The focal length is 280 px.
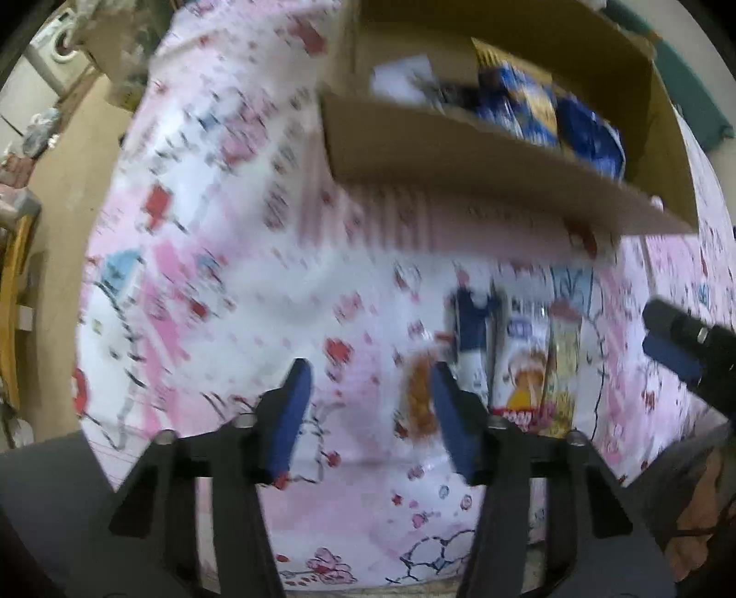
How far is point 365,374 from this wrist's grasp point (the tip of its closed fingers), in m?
0.015

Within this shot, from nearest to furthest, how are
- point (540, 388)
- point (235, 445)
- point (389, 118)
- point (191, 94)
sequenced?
point (235, 445) < point (389, 118) < point (540, 388) < point (191, 94)

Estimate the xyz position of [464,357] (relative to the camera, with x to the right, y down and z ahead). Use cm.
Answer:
(5.2, 3.4, 14.7)

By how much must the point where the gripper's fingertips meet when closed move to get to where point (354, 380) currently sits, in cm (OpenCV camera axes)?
(-0.8, 0.9, 1.2)

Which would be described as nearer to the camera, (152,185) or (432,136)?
(432,136)

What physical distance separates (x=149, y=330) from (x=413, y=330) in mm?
157

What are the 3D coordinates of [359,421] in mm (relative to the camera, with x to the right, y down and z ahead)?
(-6, 66, 138)

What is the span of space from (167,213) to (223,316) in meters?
0.081

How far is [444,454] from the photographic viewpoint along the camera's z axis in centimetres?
13.8

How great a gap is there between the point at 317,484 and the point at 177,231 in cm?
16.5

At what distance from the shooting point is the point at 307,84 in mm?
177

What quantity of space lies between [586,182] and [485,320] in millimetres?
95

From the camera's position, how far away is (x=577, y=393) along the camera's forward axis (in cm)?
15.5

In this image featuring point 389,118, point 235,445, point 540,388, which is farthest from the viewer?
point 540,388

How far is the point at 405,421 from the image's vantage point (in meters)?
0.141

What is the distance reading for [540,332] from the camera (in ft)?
0.486

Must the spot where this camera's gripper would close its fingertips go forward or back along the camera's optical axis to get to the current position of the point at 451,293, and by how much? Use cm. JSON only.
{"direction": "forward", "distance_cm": 2.9}

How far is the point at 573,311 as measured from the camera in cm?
16.8

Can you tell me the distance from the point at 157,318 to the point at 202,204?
73mm

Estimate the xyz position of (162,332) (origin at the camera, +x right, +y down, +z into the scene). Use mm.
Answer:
(-122, 22, 133)

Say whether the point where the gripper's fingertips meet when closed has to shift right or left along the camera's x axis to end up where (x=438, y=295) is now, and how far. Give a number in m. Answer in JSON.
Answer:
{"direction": "right", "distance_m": 0.039}

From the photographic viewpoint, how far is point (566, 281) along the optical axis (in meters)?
0.173

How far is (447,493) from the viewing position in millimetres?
131

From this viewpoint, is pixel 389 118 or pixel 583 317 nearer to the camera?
pixel 389 118

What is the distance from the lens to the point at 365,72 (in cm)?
16.4

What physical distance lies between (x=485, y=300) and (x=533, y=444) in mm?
102

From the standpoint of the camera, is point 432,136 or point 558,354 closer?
point 432,136
